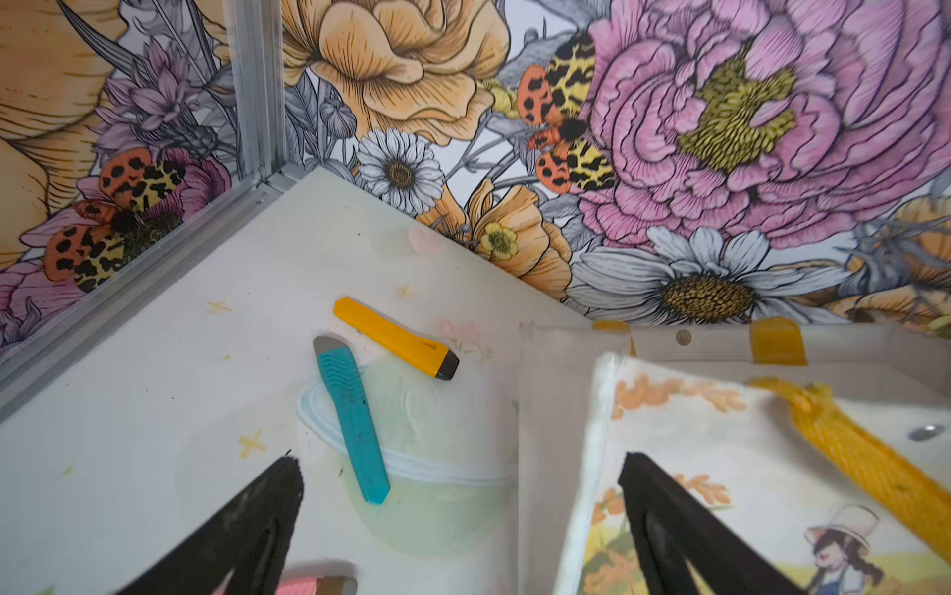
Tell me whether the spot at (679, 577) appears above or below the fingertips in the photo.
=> Below.
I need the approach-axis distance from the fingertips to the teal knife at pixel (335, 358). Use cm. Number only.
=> 20.4
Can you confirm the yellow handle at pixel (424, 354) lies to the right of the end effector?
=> No.
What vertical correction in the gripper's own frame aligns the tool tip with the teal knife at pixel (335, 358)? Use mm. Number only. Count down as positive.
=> 119
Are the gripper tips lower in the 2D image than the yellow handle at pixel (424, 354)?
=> Yes.
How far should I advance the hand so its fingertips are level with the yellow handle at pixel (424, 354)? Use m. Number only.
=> 0.234
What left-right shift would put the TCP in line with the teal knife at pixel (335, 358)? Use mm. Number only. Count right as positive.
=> -129
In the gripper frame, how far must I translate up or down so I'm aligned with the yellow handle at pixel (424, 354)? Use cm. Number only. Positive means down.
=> 13.8
